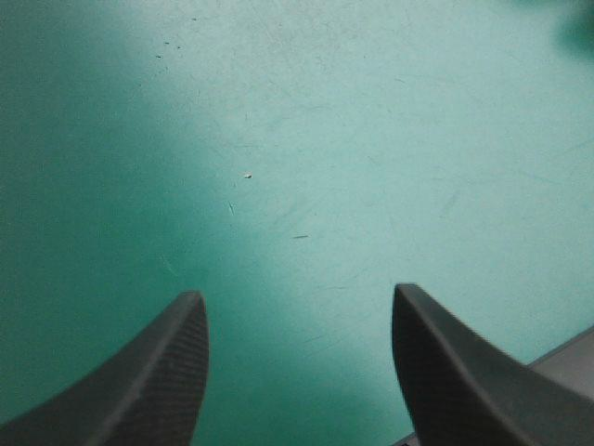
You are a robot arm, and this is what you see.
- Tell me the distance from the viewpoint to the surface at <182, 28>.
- 14.4 in
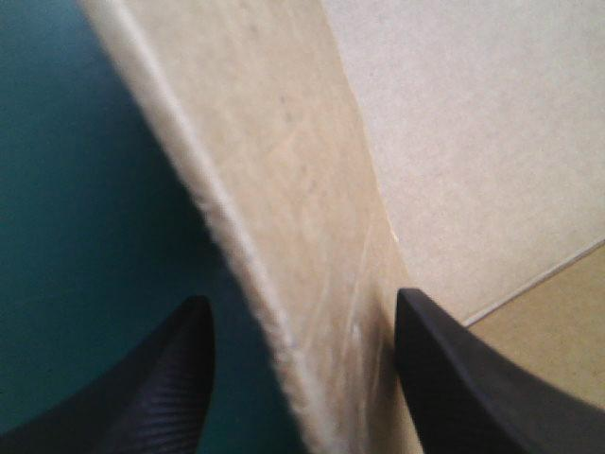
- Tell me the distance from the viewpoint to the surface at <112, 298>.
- 6.6 in
